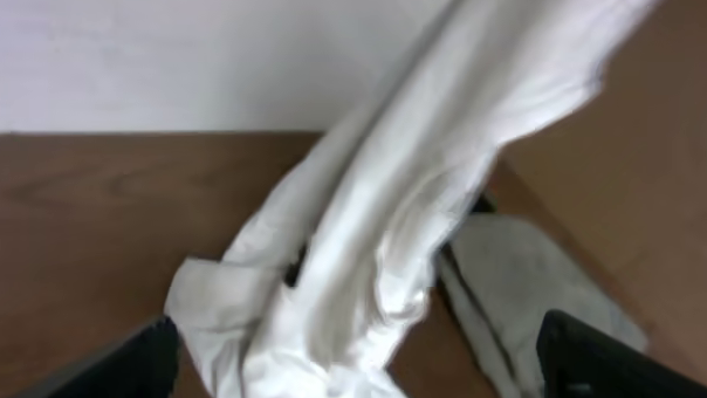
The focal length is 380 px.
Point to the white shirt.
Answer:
(371, 256)

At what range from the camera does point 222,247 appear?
46.1cm

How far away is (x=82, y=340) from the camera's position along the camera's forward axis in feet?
1.120

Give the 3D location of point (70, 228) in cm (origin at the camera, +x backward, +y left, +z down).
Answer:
(-40.6, 30.7, 3.2)

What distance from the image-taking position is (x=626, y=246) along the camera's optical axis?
709 mm

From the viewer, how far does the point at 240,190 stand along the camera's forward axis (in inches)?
20.96

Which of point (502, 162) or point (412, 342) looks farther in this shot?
point (502, 162)

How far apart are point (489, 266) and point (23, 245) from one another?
0.545m

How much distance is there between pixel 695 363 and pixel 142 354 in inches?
34.20

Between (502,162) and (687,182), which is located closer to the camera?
(687,182)

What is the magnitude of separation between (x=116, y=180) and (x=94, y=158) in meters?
0.047

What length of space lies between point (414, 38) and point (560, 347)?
2.091 feet

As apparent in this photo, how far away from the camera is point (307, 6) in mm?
519

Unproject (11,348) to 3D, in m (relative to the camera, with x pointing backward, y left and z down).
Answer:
(-0.318, 0.291, 0.127)

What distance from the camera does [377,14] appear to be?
57.8cm

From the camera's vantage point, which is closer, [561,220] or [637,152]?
[637,152]

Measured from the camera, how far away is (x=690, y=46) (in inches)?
24.20

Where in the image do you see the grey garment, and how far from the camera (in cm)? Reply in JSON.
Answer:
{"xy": [523, 279], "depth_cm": 52.7}

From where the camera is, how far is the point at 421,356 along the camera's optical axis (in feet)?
1.519
